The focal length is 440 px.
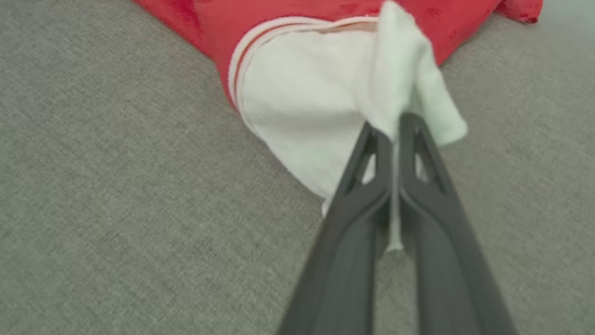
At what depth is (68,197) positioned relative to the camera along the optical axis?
210 millimetres

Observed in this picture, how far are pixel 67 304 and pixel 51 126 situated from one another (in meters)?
0.083

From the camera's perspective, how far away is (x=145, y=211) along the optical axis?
207mm

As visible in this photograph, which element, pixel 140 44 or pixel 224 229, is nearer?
pixel 224 229

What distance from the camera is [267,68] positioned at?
6.02 inches

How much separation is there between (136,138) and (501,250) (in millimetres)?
180

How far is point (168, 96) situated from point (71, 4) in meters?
0.087

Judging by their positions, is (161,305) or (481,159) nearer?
(161,305)

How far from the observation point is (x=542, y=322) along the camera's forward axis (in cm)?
18.6

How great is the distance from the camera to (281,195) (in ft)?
0.688

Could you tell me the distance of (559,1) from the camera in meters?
0.399

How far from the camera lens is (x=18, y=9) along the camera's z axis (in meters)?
0.257

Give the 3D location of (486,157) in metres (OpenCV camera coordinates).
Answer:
(0.101, -0.004, 0.222)

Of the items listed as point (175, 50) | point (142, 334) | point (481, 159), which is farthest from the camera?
point (175, 50)

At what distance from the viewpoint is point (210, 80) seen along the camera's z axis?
238 mm

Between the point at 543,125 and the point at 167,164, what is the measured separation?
0.672ft

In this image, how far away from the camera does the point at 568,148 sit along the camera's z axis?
0.228 metres

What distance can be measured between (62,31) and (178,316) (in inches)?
6.47

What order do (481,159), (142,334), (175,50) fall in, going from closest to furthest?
(142,334), (481,159), (175,50)

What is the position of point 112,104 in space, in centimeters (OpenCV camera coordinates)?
(-8.8, -3.2, 23.1)

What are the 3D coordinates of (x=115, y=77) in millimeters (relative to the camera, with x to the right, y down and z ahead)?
(-91, -46, 237)

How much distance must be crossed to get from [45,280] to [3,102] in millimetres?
92

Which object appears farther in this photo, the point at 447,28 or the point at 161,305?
the point at 447,28
